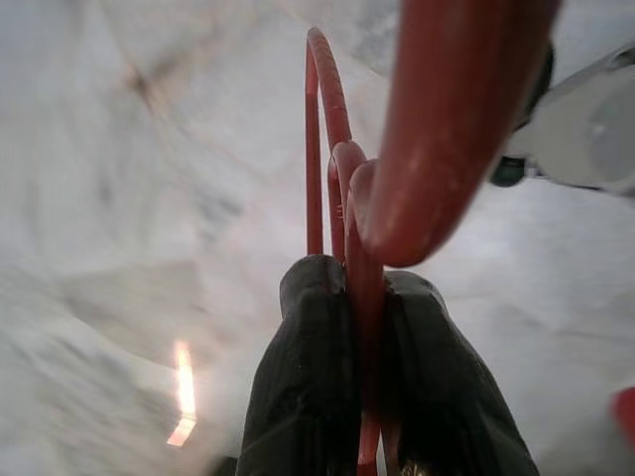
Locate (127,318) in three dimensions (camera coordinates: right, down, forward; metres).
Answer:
(-0.443, 0.190, 0.922)

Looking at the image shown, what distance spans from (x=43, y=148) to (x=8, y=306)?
458mm

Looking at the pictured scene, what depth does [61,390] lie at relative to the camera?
1097 mm

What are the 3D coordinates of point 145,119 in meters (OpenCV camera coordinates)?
(-0.322, -0.215, 0.738)

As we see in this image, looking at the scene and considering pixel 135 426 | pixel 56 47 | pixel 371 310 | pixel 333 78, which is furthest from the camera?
pixel 135 426

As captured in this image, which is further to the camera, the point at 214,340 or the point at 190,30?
the point at 214,340

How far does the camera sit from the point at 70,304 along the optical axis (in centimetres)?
95.6

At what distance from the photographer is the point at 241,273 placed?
0.80 metres

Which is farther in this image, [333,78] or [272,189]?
[272,189]

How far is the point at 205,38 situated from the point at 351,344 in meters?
0.69

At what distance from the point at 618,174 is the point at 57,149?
959 millimetres

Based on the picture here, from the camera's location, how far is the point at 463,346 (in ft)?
0.22

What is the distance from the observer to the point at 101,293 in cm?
91.5

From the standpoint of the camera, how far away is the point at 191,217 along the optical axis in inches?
30.98

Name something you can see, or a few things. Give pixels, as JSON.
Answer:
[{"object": "red hanger", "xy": [316, 149]}]

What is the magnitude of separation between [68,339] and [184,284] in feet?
1.35

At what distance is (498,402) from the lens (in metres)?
0.06

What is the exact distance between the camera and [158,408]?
1.01m
